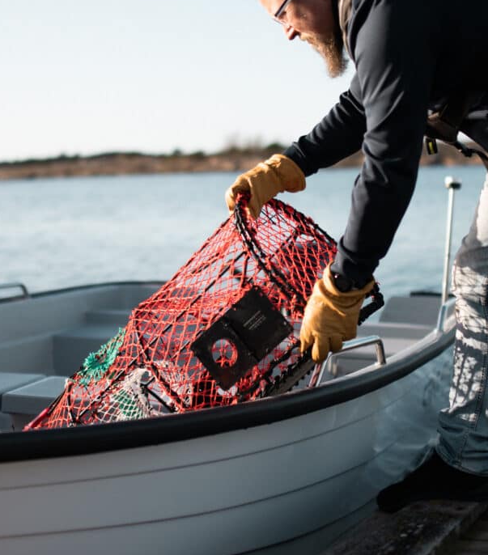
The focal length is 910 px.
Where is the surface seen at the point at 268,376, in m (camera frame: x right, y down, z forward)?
(0.08, 0.33, 3.07)

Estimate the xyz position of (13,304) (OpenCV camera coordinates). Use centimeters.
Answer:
(-140, 17, 545)

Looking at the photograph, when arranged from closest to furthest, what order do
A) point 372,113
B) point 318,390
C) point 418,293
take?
point 372,113, point 318,390, point 418,293

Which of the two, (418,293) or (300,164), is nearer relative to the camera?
(300,164)

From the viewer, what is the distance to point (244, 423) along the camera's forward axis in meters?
2.73

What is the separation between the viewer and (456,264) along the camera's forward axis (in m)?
3.19

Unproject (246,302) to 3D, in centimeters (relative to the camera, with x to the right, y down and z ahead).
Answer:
(1, 8, 292)

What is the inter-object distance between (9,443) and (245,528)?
3.03 feet

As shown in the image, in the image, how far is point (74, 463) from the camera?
2.51 meters

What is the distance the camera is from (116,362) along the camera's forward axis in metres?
3.20

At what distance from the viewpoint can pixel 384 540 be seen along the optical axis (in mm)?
2938

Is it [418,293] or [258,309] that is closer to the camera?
[258,309]

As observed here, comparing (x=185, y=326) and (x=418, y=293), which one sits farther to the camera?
(x=418, y=293)

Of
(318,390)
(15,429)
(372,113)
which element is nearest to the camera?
(372,113)

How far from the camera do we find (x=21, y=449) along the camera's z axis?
2390 millimetres

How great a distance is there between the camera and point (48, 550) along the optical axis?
2.55 m

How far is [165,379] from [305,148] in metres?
1.02

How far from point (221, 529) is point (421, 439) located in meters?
1.67

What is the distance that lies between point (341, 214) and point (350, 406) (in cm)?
3171

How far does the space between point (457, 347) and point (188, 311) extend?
943 mm

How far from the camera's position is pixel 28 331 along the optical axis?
557cm

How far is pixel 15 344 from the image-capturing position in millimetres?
5363

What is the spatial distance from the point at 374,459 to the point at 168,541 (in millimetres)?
1156
